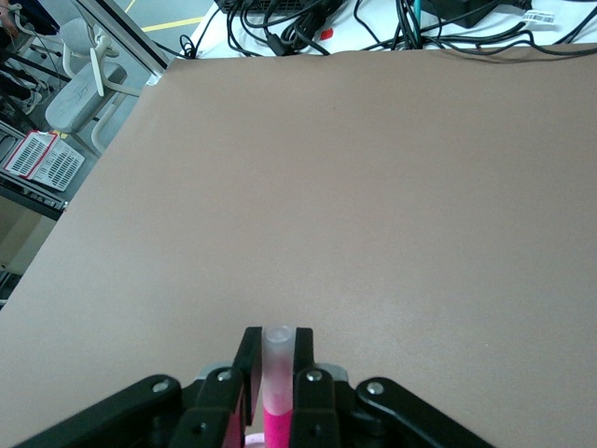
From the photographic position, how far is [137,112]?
27.54 inches

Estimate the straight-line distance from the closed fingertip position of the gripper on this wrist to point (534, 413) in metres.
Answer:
0.19

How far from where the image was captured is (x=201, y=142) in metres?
0.55

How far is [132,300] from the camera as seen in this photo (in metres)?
0.47

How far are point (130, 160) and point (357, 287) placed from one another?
494 mm

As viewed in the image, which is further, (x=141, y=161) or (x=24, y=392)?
(x=141, y=161)

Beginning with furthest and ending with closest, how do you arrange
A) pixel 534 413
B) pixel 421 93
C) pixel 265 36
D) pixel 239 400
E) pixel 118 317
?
pixel 265 36
pixel 118 317
pixel 421 93
pixel 534 413
pixel 239 400

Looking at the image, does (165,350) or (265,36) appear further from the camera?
(265,36)

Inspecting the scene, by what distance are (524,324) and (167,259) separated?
1.313 ft

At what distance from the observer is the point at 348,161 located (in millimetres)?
399

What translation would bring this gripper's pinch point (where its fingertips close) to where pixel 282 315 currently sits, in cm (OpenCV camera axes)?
(-0.8, 2.3, 19.2)

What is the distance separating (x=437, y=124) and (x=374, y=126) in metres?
0.07

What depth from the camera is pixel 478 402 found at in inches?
9.93

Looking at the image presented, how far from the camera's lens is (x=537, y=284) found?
265mm

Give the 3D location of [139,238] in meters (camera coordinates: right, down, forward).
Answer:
(-0.234, 0.015, 0.521)

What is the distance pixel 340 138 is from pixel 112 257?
37.6cm

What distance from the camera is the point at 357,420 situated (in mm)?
108

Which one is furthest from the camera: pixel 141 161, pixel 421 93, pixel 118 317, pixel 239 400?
pixel 141 161

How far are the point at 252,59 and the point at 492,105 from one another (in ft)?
1.28

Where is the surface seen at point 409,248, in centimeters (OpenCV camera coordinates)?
(9.7, 1.9, 32.4)

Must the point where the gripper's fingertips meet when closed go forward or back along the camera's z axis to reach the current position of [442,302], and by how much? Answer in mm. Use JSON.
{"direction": "forward", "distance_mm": 127}

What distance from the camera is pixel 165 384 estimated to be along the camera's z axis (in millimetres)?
112

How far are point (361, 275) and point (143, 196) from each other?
1.285 ft

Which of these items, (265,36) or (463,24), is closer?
(463,24)

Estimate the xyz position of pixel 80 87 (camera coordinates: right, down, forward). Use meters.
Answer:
(-1.150, -0.734, 1.869)

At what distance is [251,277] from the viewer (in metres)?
0.39

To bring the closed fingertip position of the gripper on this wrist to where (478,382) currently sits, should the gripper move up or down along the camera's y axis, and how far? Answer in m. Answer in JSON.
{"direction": "down", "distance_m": 0.048}
